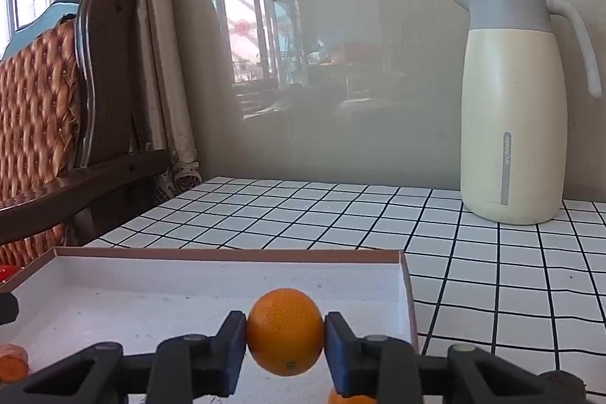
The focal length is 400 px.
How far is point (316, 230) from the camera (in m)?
0.454
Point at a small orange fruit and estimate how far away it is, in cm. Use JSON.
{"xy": [284, 322], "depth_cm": 12.9}
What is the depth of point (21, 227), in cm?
44.8
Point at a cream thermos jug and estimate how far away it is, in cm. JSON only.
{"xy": [515, 97], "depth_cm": 35.3}
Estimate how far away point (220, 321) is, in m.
0.302
